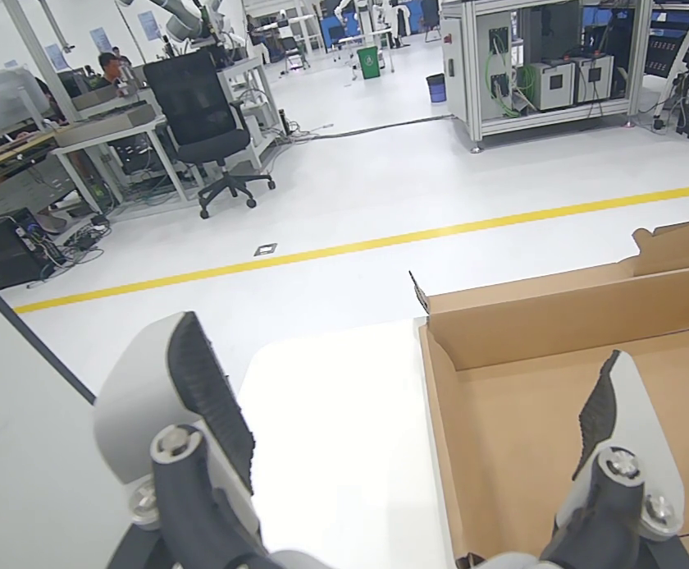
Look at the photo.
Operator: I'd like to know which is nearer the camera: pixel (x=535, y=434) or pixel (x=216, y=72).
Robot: pixel (x=535, y=434)
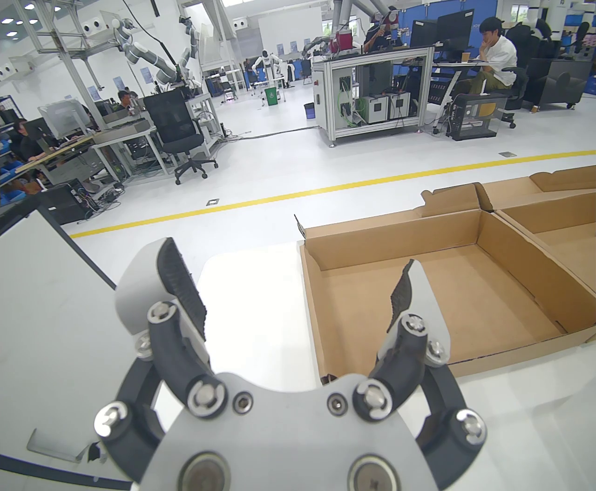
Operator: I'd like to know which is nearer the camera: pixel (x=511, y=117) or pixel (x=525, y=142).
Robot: pixel (x=525, y=142)
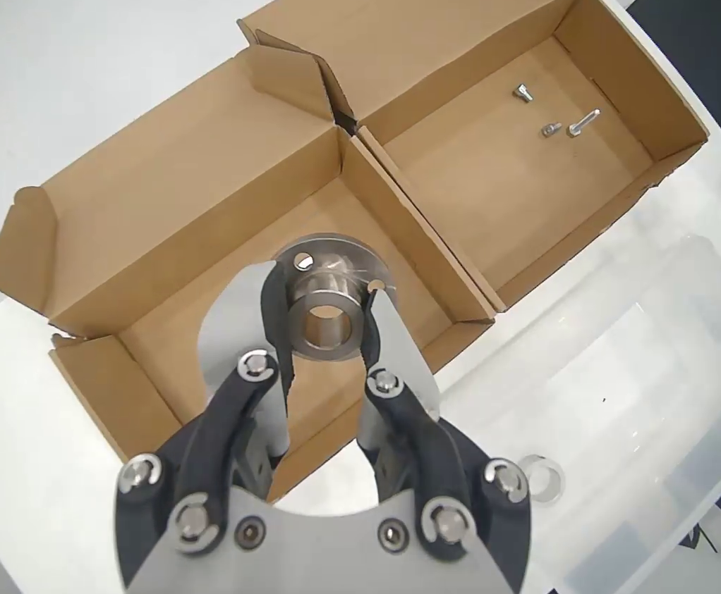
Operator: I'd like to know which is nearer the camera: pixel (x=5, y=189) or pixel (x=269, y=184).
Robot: pixel (x=269, y=184)
